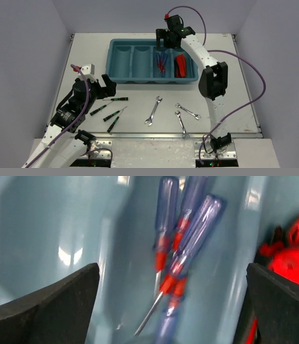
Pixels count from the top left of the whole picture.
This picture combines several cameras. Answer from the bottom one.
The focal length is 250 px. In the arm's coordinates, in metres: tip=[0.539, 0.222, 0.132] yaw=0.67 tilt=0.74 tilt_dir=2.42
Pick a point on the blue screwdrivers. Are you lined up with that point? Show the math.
Blue screwdrivers: pixel (187, 236)
Where the gripper would land if lowered straight down: (190, 239)
Offset right in the picture ≈ -0.003 m
Offset up in the picture ≈ 0.003 m
Picture right, in the arm's axes = (cos(yaw), sin(yaw)) = (cos(0.67), sin(0.67)) = (0.784, 0.621)
Picture up, in the arm's axes = (-sin(yaw), cos(yaw)) = (-0.621, 0.784)
Move = offset right × picture right + offset up × picture up = -0.003 × (0.784, 0.621) + 0.003 × (-0.621, 0.784) = (-0.004, 0.000) m
Target = tip + move = (0.539, 0.222) + (-0.004, 0.000) = (0.535, 0.222) m
Distance to move = √((-0.004)² + 0.000²) = 0.004 m
Lined up (within 0.02 m)? 0.004 < 0.02, so yes
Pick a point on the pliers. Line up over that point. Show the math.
Pliers: pixel (297, 260)
Where the gripper would land if lowered straight down: (190, 239)
Offset right in the picture ≈ 0.099 m
Offset up in the picture ≈ -0.012 m
Picture right, in the arm's axes = (cos(yaw), sin(yaw)) = (cos(0.67), sin(0.67)) = (0.784, 0.621)
Picture up, in the arm's axes = (-sin(yaw), cos(yaw)) = (-0.621, 0.784)
Move = offset right × picture right + offset up × picture up = 0.099 × (0.784, 0.621) + (-0.012) × (-0.621, 0.784) = (0.085, 0.052) m
Target = tip + move = (0.539, 0.222) + (0.085, 0.052) = (0.624, 0.274) m
Distance to move = √(0.085² + 0.052²) = 0.100 m
Lined up already (within 0.02 m)? 0.100 ≥ 0.02, so no
